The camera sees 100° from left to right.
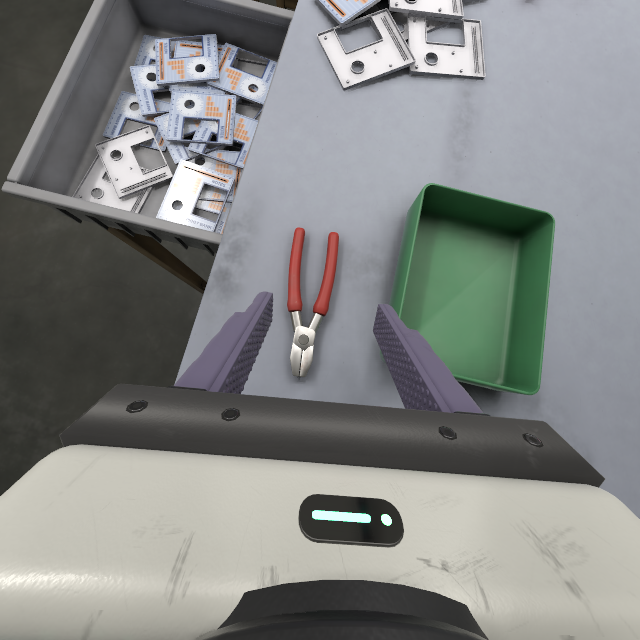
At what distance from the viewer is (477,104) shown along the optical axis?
0.37 metres

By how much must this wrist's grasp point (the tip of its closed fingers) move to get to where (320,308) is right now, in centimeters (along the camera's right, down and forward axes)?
(-0.3, -0.7, 8.6)

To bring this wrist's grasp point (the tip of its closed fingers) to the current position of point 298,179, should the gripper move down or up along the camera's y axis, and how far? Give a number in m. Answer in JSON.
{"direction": "up", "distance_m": 0.172}

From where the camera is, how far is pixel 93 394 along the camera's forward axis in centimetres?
97.9

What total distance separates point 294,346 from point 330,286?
0.08 meters

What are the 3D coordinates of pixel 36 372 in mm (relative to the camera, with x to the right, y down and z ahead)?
(-1050, 194, 981)

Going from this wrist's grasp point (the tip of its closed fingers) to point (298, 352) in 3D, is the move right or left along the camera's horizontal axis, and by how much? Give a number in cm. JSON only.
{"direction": "left", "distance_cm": 2.7}

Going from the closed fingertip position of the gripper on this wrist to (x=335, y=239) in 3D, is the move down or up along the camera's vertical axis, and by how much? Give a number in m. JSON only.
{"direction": "up", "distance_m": 0.088}

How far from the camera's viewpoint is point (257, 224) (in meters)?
0.32

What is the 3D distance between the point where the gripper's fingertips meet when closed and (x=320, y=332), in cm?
9.9

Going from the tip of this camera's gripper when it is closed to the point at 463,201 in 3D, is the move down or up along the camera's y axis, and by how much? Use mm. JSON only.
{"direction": "up", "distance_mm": 128}

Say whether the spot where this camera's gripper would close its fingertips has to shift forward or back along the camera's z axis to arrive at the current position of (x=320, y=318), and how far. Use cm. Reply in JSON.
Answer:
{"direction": "forward", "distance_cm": 8.8}

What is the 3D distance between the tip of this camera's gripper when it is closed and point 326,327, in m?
0.10

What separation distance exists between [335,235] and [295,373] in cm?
16.5

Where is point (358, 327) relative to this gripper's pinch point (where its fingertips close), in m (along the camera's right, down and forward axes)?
(0.041, 0.015, 0.100)

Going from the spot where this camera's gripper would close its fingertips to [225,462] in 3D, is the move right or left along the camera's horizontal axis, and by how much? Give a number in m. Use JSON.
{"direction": "left", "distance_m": 0.024}

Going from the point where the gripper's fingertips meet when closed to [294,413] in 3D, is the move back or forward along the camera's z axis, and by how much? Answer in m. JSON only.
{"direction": "back", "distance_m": 0.136}

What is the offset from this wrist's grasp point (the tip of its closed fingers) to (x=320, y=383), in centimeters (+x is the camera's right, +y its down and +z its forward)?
(-0.3, 7.7, 8.8)

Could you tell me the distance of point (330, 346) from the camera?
30.3cm
